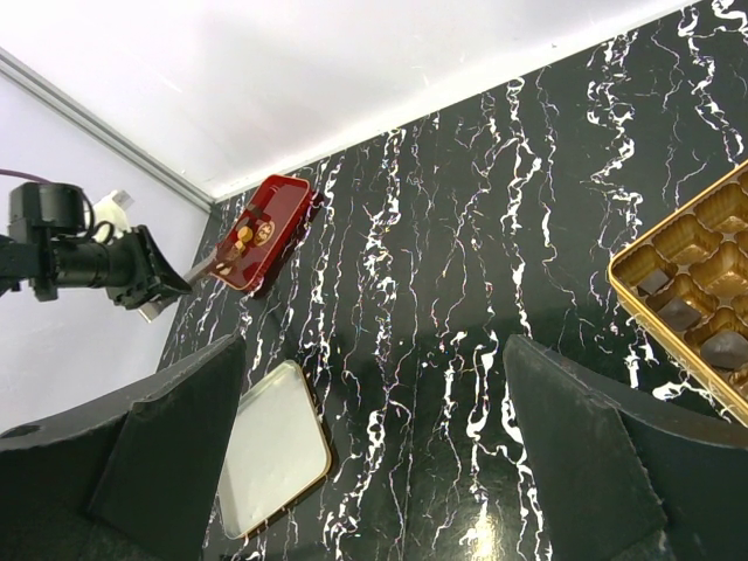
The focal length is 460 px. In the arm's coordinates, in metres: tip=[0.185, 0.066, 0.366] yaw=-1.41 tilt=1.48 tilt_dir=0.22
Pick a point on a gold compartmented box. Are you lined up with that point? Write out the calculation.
Gold compartmented box: at (679, 279)
Going straight down, the gripper lands at: (603, 496)
Error right in the picture ≈ 0.117 m
Error up in the picture ≈ 0.165 m
Picture right, in the arm's axes = (cos(yaw), sin(yaw)) = (cos(-1.41), sin(-1.41)) = (0.160, -0.987)
Picture up, in the arm's axes = (-sin(yaw), cos(yaw)) = (0.987, 0.160)
Move = error right × picture right + error up × picture up = 0.117 × (0.160, -0.987) + 0.165 × (0.987, 0.160) = (0.182, -0.089) m
Target = tip + move = (0.185, 0.066) + (0.182, -0.089) = (0.367, -0.023) m
Distance to move = √(0.182² + (-0.089)²) = 0.203 m
Lined up (within 0.02 m)? 0.203 ≥ 0.02, so no
